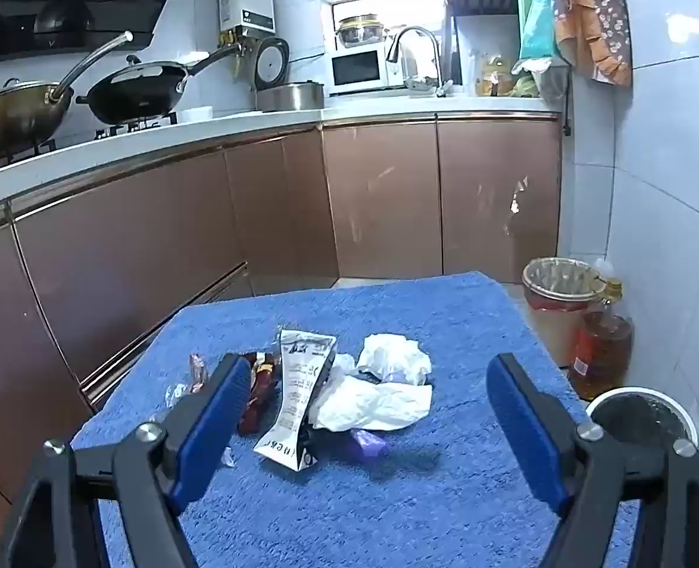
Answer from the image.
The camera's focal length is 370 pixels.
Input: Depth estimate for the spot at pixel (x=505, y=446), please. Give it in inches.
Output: around 12.1 inches
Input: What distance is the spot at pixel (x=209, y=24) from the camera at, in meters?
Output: around 1.323 meters
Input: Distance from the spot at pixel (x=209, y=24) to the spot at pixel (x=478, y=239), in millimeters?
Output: around 1585 millimeters
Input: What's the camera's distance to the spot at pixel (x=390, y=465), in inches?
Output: around 12.3 inches
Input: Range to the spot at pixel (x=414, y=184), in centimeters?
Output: around 131.5 centimeters
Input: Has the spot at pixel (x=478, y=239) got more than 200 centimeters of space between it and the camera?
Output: no
